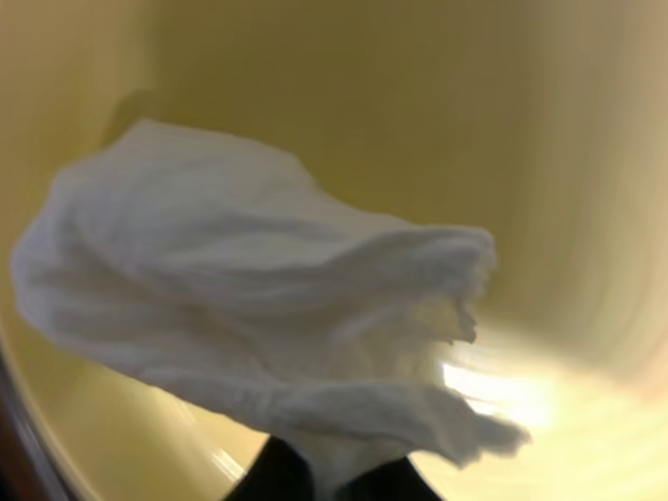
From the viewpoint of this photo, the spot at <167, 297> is 7.8 cm away.
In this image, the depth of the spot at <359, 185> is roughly 9.3 cm.
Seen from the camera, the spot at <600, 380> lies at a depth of 9.6 cm.
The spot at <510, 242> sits 9.2 cm from the camera.
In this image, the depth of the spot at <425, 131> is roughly 8.5 cm.
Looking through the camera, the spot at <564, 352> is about 9.7 cm away.
